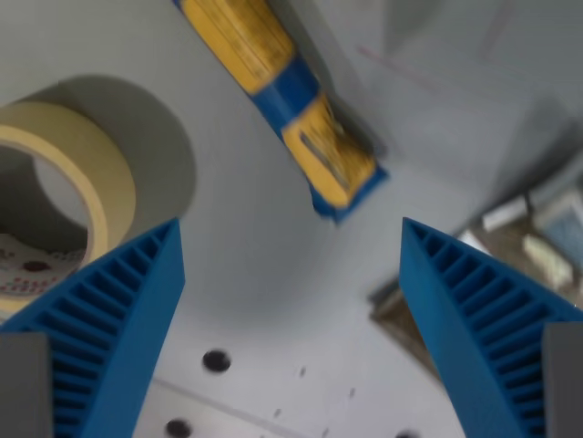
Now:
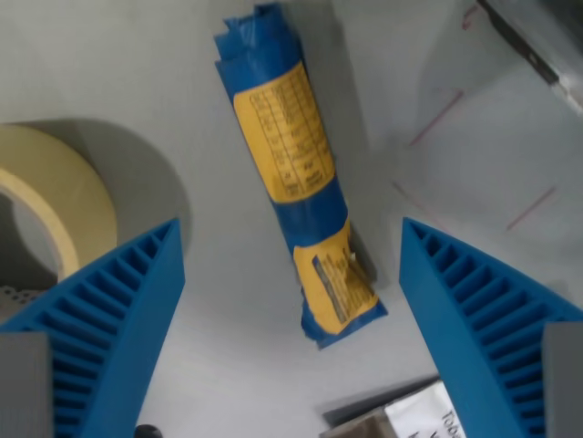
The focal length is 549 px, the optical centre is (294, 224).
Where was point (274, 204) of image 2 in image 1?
[250, 97]
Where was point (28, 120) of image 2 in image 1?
[28, 95]
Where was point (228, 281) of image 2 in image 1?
[241, 193]
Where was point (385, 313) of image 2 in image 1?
[387, 175]
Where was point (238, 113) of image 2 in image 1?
[190, 19]
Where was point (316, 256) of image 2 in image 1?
[302, 132]
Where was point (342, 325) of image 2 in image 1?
[347, 193]
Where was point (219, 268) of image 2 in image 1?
[230, 182]
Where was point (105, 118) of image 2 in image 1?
[88, 72]
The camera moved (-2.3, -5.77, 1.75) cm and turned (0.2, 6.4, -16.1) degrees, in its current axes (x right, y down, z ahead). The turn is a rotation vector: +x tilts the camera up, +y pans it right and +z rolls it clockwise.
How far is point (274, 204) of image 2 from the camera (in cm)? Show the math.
Same point in image 1: (250, 97)
Lens distortion: small
With the camera's turn undone = (250, 97) rotated by (-0.2, -6.4, 16.1) degrees = (226, 82)
Parallax in y = 82 - 204 = -122 px
Pixels from centre = 82 - 224 = -142 px
Depth = (focal length · move down - pixels from centre · move ahead) / parallax = (549 · (-5.77) - (-142) · 1.75) / (-122) = (-3167.73 - (-248.5)) / (-122) = -2919.23 / (-122) = 23.9 cm
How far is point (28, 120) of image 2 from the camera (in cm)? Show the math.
Same point in image 1: (28, 95)
Lens distortion: small
With the camera's turn undone = (28, 95) rotated by (-0.2, -6.4, 16.1) degrees = (-1, 8)
Parallax in y = 8 - 120 = -112 px
Pixels from centre = 8 - 224 = -216 px
Depth = (focal length · move down - pixels from centre · move ahead) / parallax = (549 · (-5.77) - (-216) · 1.75) / (-112) = (-3167.73 - (-378)) / (-112) = -2789.73 / (-112) = 24.9 cm
